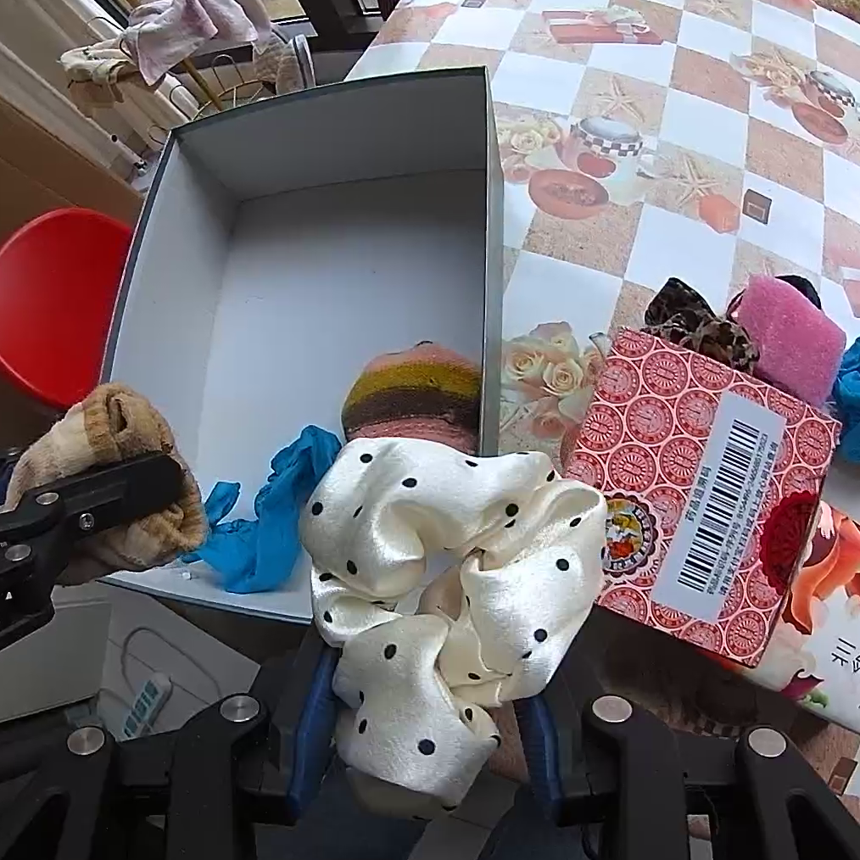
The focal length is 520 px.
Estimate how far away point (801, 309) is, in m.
0.183
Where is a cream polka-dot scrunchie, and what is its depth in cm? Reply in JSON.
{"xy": [494, 623], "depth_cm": 8.4}
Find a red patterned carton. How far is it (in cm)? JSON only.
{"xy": [710, 466], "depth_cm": 12.9}
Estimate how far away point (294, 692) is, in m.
0.083
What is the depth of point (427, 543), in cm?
9.3
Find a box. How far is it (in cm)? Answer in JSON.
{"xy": [324, 229], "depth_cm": 33.2}
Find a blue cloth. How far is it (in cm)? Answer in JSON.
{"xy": [253, 555], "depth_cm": 26.9}
